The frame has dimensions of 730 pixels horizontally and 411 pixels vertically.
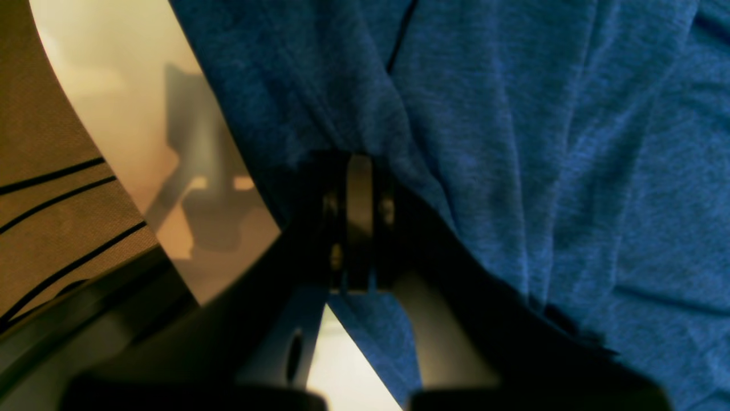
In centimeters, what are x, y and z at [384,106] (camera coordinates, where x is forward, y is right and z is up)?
(10.9, 0.7, 3.5)

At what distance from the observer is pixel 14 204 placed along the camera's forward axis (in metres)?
0.920

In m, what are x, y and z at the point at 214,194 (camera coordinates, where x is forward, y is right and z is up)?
(0.128, -0.062, 0.005)

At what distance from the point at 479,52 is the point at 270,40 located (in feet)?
0.235

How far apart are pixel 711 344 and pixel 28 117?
1.359 m

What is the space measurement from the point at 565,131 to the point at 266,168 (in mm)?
112

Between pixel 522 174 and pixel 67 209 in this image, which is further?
pixel 67 209

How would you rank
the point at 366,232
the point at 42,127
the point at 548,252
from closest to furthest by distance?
the point at 366,232 → the point at 548,252 → the point at 42,127

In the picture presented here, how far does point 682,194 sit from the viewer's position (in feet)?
0.419

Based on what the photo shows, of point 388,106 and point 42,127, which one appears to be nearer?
point 388,106

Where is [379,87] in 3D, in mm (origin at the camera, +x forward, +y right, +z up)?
(107, 5, 41)

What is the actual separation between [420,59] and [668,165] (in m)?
0.110

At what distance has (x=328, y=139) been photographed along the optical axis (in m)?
0.113

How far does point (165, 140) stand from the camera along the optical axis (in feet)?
0.400

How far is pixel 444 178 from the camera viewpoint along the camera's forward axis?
11.7cm

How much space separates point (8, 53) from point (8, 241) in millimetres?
549

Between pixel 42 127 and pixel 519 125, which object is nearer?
pixel 519 125

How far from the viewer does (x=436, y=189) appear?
0.118m

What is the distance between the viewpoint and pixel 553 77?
0.110 meters

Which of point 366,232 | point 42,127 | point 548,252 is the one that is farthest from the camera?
point 42,127

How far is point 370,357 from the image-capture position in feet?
0.463

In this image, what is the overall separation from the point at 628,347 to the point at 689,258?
0.163 ft

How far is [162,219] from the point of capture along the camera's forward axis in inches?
5.17
